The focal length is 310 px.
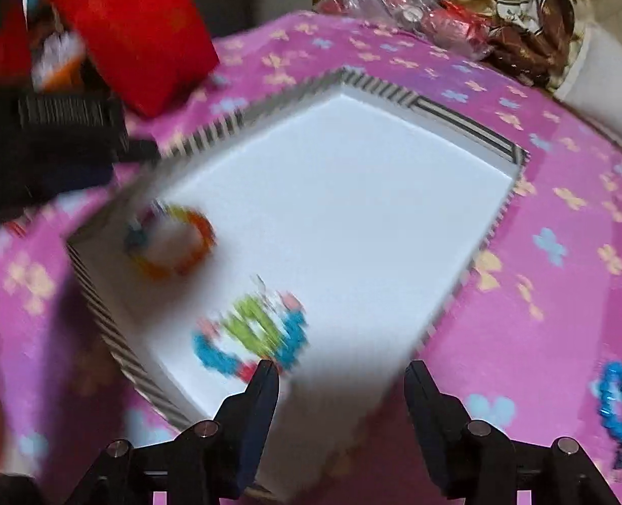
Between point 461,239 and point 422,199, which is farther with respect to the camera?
point 422,199

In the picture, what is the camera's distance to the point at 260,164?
26.0 centimetres

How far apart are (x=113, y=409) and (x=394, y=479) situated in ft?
0.55

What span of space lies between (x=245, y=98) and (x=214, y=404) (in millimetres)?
344

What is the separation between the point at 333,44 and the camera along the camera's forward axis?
480 mm

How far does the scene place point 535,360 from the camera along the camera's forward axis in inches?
6.12

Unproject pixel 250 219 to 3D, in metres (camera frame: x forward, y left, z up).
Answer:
(0.221, 0.044, 0.024)

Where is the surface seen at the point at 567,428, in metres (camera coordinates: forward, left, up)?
(0.124, -0.164, -0.109)

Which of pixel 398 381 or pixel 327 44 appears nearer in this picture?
pixel 398 381

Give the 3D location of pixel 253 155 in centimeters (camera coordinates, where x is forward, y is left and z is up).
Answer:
(26.9, 5.2, 8.8)

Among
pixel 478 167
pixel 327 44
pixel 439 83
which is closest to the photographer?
pixel 478 167

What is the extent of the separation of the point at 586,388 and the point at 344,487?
18.0cm

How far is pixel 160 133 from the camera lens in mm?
309

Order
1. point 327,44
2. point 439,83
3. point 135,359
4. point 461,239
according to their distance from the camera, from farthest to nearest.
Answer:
point 327,44 > point 439,83 > point 461,239 > point 135,359

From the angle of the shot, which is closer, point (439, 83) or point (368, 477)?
point (368, 477)

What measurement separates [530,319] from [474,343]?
0.05m

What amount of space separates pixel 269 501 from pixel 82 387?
0.14m

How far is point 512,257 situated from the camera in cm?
20.4

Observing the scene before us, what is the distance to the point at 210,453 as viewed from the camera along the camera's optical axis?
0.06 m

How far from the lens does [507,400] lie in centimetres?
14.2

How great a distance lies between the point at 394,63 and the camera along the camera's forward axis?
1.456ft

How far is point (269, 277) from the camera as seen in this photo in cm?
19.2

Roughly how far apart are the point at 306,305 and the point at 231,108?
274 millimetres
